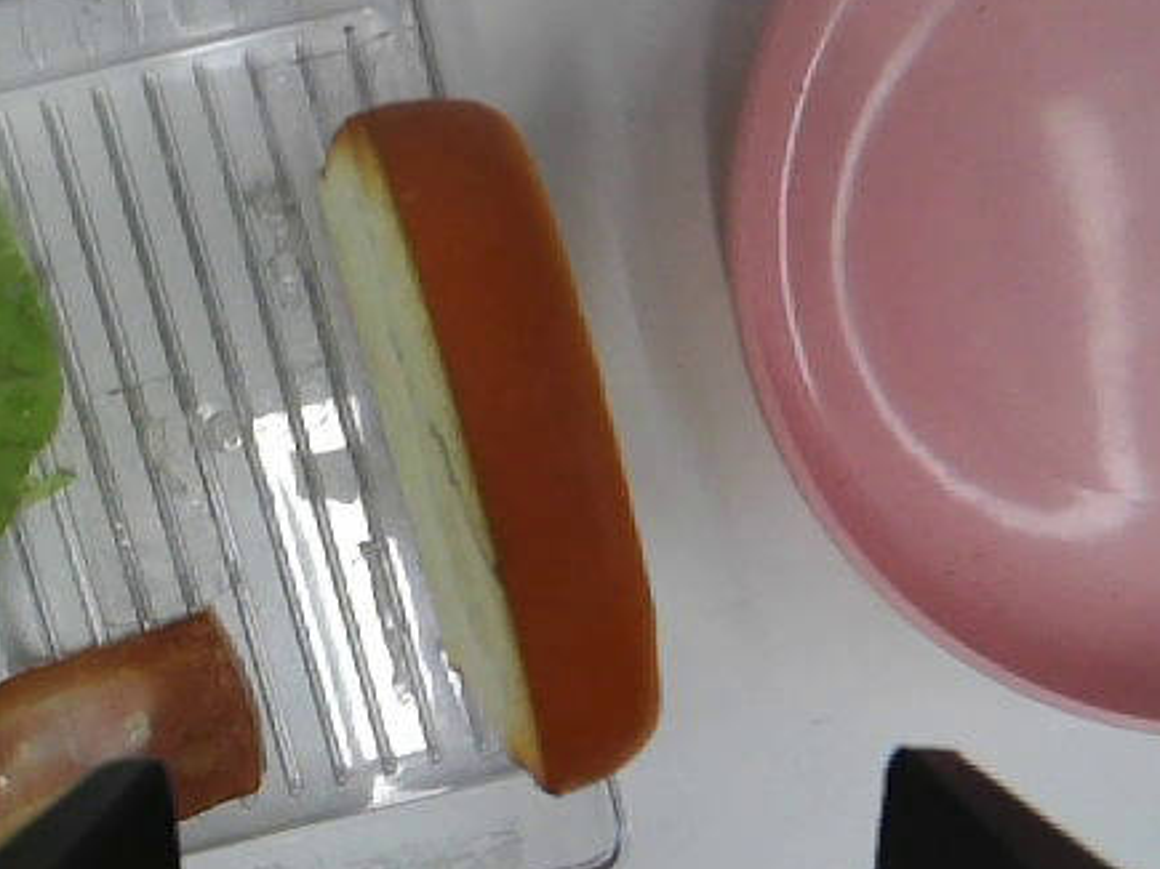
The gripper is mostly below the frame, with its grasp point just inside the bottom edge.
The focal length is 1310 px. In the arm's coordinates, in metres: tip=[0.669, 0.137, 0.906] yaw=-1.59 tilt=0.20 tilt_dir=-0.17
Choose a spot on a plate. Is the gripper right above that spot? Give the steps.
Plate: at (1089, 323)
Going straight down, the gripper lands at: (505, 695)
Offset right in the image: about 0.131 m
Offset up in the image: about 0.045 m
Image right, in the arm's axes = (cos(yaw), sin(yaw)) = (cos(-1.59), sin(-1.59)) = (-0.019, -1.000)
Image up, in the arm's axes = (-sin(yaw), cos(yaw)) = (1.000, -0.019)
Move = offset right * image right + offset up * image up = 0.131 * (-0.019, -1.000) + 0.045 * (1.000, -0.019) = (0.043, -0.132) m
Goal = tip + move = (0.669, 0.137) + (0.043, -0.132) = (0.712, 0.005) m
Distance to move = sqrt(0.043^2 + (-0.132)^2) = 0.139 m
Lined up (within 0.02 m)? 0.139 >= 0.02, so no
